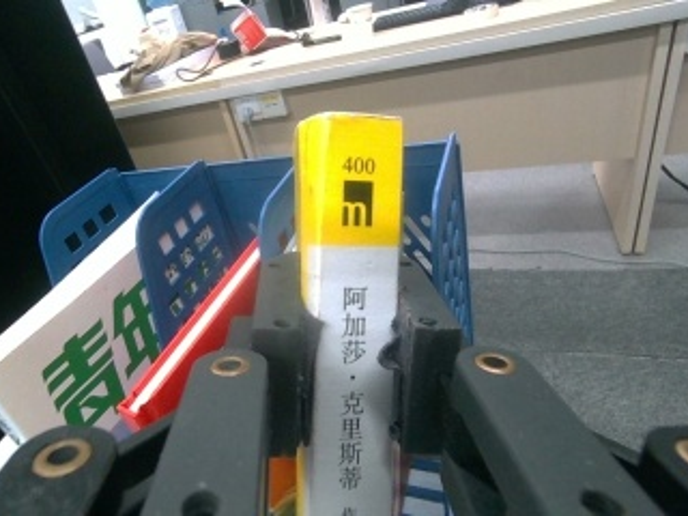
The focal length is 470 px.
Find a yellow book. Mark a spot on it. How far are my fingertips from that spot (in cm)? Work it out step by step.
Where the fingertips would meet: pixel (331, 286), depth ≈ 11.2 cm
Yellow book: pixel (347, 142), depth ≈ 8.2 cm
Forward = object depth - fingertip depth = 8.2 - 11.2 = -3.0 cm
Right of the fingertips ≈ 0.0 cm
Down from the fingertips ≈ -2.7 cm
Straight-line distance = sqrt(forward^2 + right^2 + down^2) = sqrt((-3.0)^2 + 0.0^2 + (-2.7)^2) = 4.0 cm
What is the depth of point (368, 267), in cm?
8.5
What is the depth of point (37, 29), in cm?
114.8
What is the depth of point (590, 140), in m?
1.286
